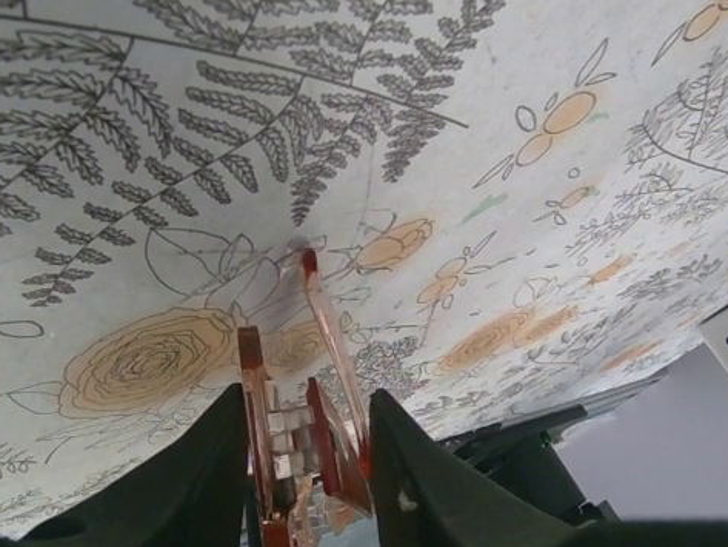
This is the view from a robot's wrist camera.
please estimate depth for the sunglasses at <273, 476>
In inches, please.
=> 5.2 inches
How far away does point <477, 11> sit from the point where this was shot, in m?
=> 0.098 metres
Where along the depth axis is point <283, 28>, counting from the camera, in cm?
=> 8.2 centimetres
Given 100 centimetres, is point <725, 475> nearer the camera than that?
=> Yes
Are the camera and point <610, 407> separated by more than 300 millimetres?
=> Yes
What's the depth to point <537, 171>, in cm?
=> 15.2 centimetres
